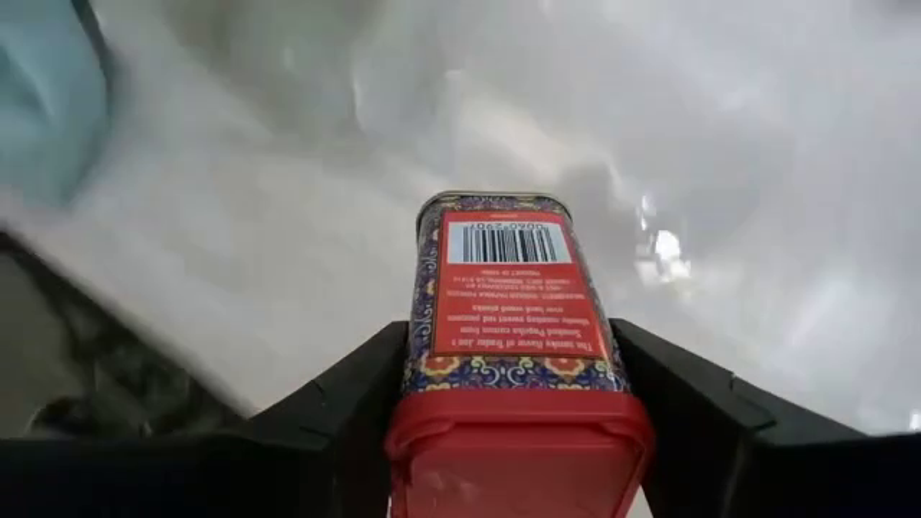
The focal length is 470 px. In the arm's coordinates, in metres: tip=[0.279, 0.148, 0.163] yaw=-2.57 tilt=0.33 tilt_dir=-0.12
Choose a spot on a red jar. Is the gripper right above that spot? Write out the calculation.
Red jar: at (514, 311)
Where the gripper would land: (513, 339)
Error right in the image ~ 0.003 m
Error up in the image ~ 0.012 m
Image right, in the arm's axes = (cos(yaw), sin(yaw)) = (cos(-2.57), sin(-2.57)) = (-0.841, -0.541)
Image up, in the arm's axes = (-sin(yaw), cos(yaw)) = (0.541, -0.841)
Move = error right * image right + error up * image up = 0.003 * (-0.841, -0.541) + 0.012 * (0.541, -0.841) = (0.004, -0.012) m
New position = tip + move = (0.279, 0.148) + (0.004, -0.012) = (0.283, 0.136) m
Length of the move = sqrt(0.004**2 + (-0.012)**2) = 0.013 m
Lined up (within 0.02 m)? 0.013 < 0.02, so yes
